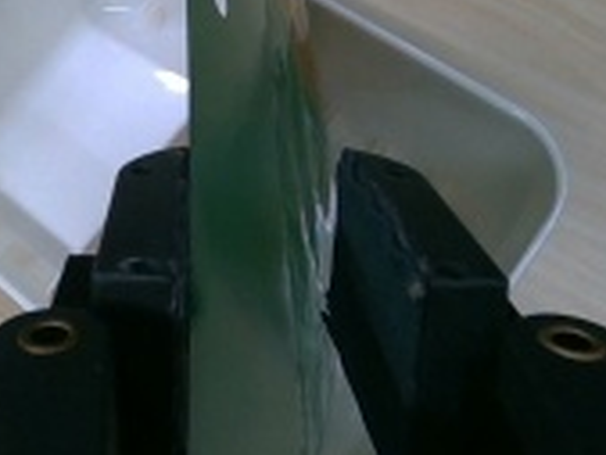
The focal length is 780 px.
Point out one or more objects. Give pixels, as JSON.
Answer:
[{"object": "bag", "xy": [242, 84]}]

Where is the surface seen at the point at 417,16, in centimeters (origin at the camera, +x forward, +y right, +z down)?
(35.2, 5.0, -9.5)

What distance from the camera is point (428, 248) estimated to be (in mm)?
79

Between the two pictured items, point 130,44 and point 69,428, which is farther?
point 130,44

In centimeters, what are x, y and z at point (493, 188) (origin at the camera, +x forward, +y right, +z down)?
(28.8, 6.6, -1.5)

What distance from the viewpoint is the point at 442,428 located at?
0.079m

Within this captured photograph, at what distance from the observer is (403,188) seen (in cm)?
9.2

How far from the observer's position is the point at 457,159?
29.4 cm

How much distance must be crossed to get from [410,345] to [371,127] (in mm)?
241

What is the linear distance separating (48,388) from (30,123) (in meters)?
0.313

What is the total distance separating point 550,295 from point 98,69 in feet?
0.707

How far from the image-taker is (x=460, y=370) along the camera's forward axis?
3.02 inches

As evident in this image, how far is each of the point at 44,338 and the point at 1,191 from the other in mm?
295

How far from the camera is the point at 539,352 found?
0.233 ft

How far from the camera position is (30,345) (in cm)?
6.7

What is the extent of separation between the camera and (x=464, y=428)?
3.10 inches
